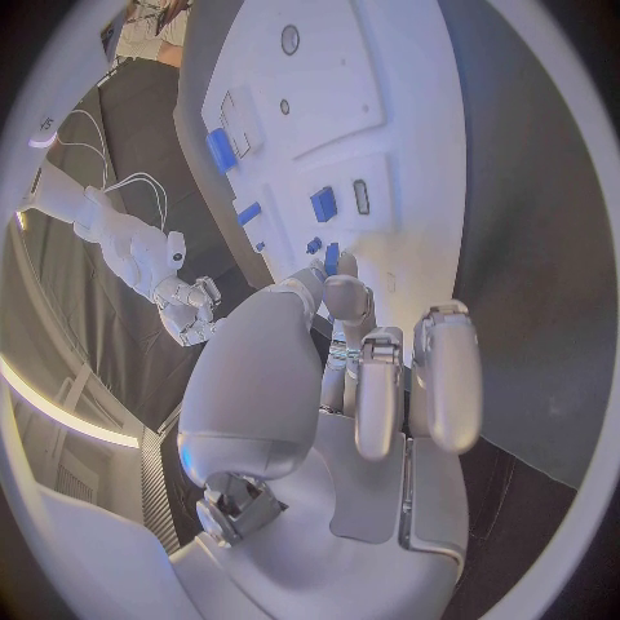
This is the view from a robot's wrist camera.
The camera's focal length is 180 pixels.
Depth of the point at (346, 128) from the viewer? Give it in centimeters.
10.0 cm
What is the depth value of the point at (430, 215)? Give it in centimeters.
10.2 cm
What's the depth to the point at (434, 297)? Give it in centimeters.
14.0 cm
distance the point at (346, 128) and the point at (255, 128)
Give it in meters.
0.131 m
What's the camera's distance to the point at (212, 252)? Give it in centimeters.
100.6 cm
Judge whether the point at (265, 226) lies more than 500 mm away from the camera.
Nope
